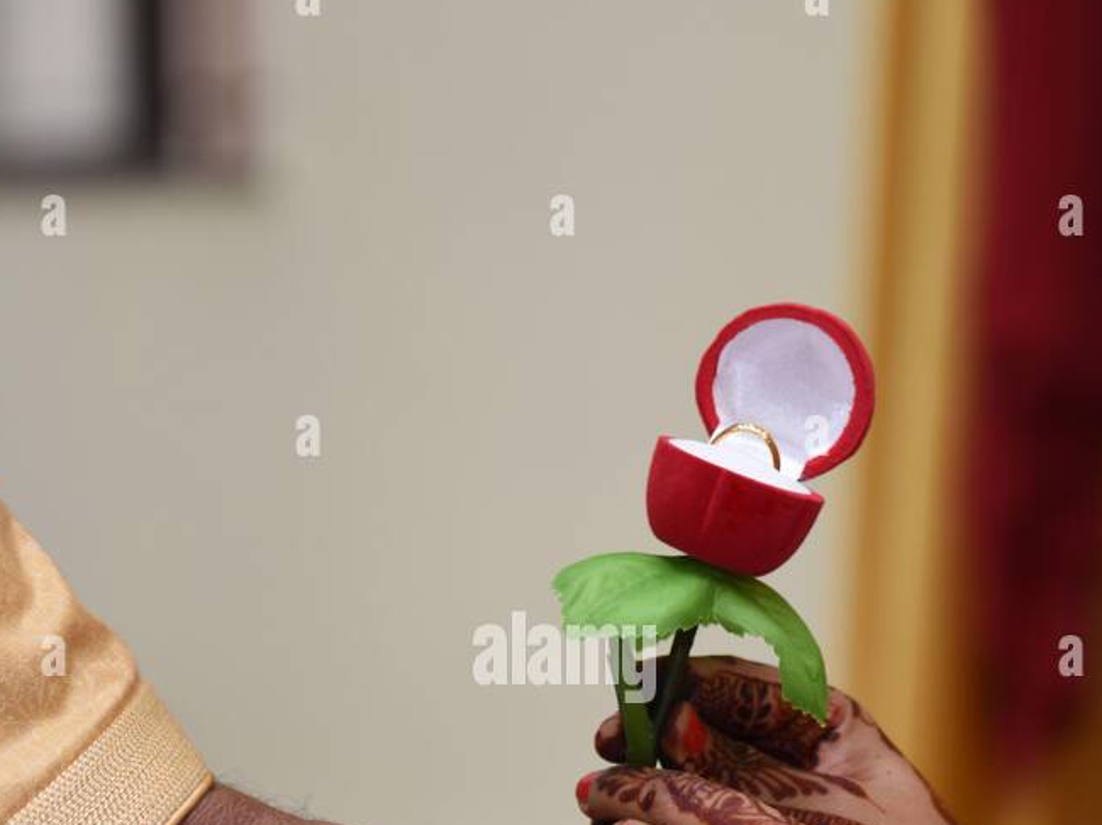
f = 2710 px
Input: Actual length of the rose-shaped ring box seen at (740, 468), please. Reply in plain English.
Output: About 2.6 in, I think.
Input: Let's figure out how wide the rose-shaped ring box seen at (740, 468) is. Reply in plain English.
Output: 1.4 in
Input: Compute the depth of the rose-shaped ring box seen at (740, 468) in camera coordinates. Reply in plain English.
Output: 25.0 in, roughly.
